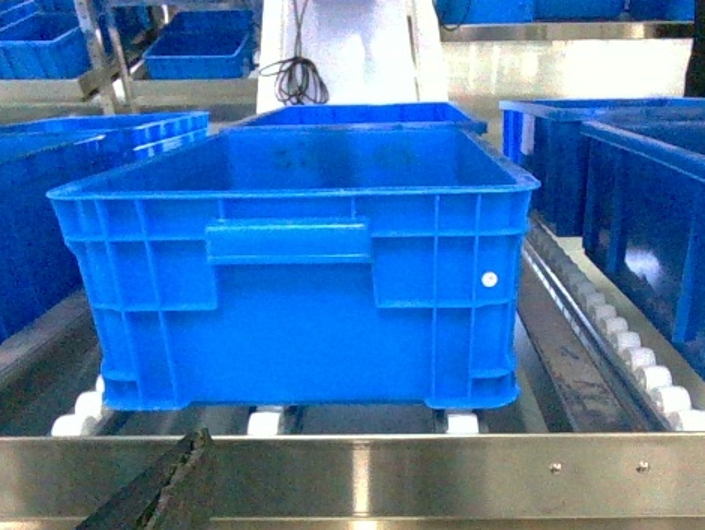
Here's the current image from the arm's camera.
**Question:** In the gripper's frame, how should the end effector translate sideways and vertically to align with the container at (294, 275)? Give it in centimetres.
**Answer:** You'd move 7.3 cm to the left and 8.5 cm down.

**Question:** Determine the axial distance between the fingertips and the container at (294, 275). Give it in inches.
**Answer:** The container at (294, 275) is 11.3 in ahead.

